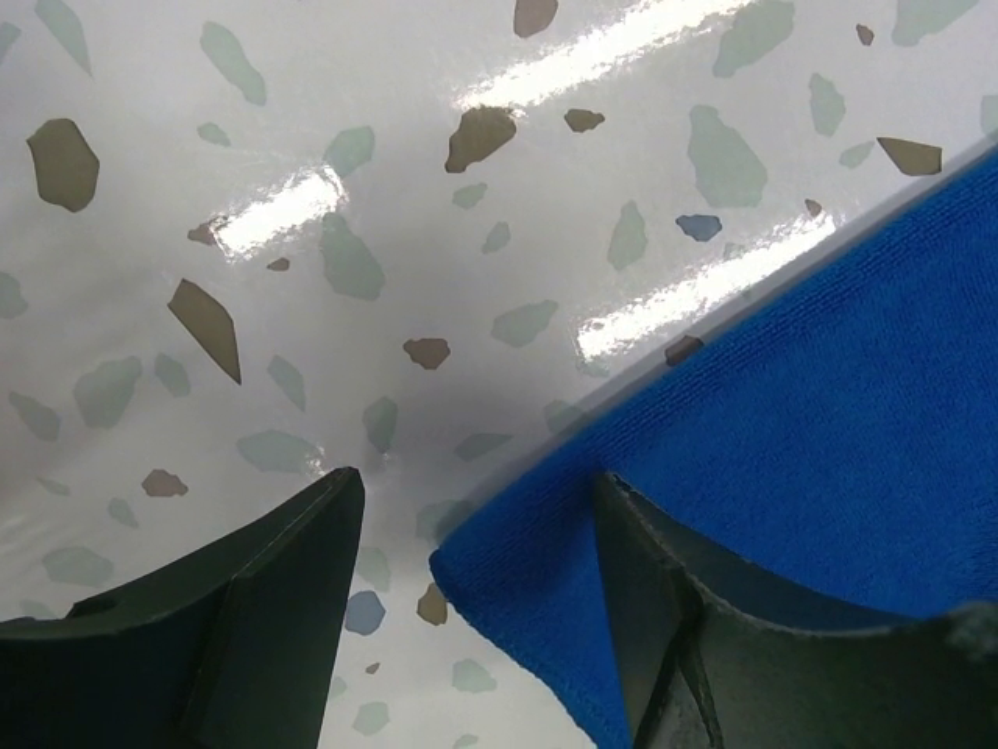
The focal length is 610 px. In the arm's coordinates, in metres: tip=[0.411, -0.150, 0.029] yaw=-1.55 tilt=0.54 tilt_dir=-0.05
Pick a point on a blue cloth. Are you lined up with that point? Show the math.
Blue cloth: pixel (822, 440)
Spot straight below the gripper: (475, 454)
Offset right in the image ≈ 0.095 m
Offset up in the image ≈ 0.002 m
Image right, in the arm's axes = (cos(yaw), sin(yaw)) = (cos(-1.55), sin(-1.55)) = (0.021, -1.000)
Image up, in the arm's axes = (-sin(yaw), cos(yaw)) = (1.000, 0.021)
Move = offset right × image right + offset up × image up = 0.095 × (0.021, -1.000) + 0.002 × (1.000, 0.021) = (0.004, -0.095) m
Goal = tip + move = (0.411, -0.150) + (0.004, -0.095) = (0.415, -0.245) m
Distance to move = √(0.004² + (-0.095)²) = 0.095 m
Lined up (within 0.02 m)? 0.095 ≥ 0.02, so no
